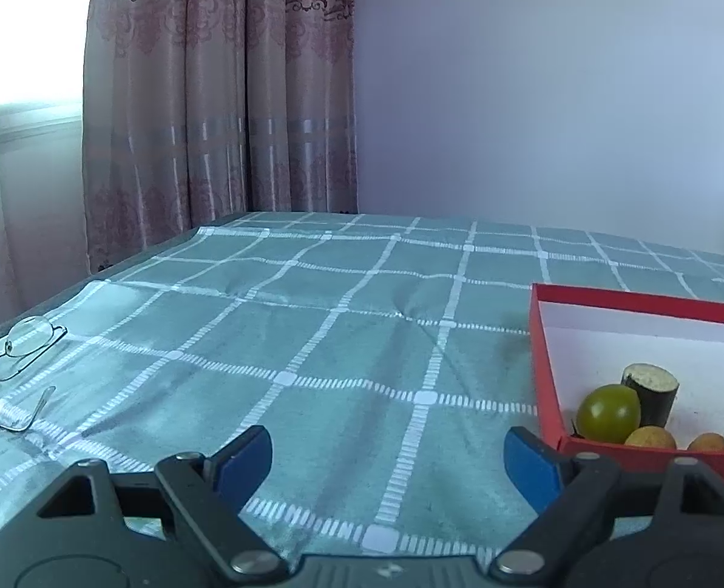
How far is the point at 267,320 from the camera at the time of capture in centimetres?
35.7

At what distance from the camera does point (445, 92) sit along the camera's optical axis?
1.173 metres

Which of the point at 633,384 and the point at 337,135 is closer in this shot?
the point at 633,384

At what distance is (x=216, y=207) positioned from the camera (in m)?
0.931

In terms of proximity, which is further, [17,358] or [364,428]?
[17,358]

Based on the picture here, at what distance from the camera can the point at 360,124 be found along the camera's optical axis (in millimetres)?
1340

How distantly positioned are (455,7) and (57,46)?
39.46 inches

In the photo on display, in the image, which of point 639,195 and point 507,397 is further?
point 639,195

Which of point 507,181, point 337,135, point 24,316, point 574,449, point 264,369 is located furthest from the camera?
point 337,135

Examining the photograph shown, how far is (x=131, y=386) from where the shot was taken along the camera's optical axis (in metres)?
0.263

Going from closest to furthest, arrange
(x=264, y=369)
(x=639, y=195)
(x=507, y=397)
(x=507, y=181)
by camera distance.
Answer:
(x=507, y=397), (x=264, y=369), (x=639, y=195), (x=507, y=181)

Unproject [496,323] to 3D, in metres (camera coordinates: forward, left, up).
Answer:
(0.346, -0.106, -0.023)

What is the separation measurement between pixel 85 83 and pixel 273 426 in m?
0.748

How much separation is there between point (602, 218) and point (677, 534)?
3.865 ft

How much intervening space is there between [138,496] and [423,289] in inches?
13.90

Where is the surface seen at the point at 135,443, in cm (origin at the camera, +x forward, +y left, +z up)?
(21.1, 12.2, -7.7)

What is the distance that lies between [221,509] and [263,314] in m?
0.298

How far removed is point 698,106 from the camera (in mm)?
818

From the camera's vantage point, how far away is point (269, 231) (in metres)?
0.607

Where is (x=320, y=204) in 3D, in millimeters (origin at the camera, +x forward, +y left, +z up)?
(1314, 123, 265)

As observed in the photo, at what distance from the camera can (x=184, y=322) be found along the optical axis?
35.3 centimetres

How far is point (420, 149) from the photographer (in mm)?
1268

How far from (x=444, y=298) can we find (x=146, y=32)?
0.855 m
